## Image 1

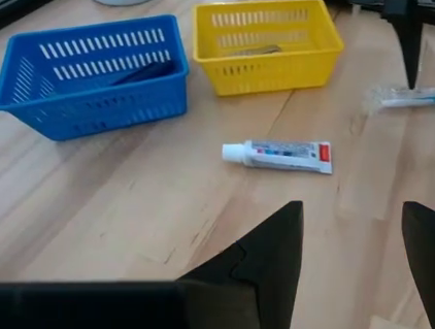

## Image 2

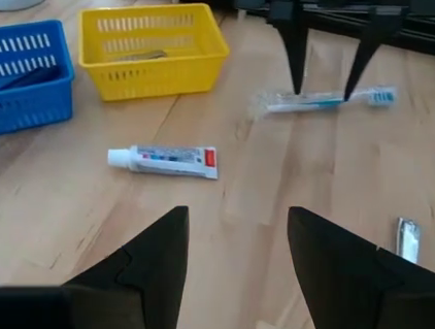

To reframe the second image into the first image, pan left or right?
Left.
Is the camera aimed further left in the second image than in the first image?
No.
